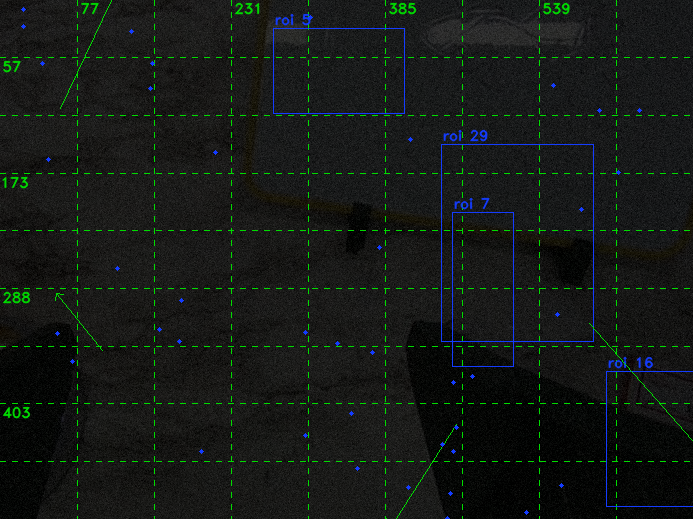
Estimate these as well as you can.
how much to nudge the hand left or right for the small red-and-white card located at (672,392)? Should be 10.5 inches right.
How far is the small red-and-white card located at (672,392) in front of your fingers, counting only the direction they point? 3.1 inches from the fingertips.
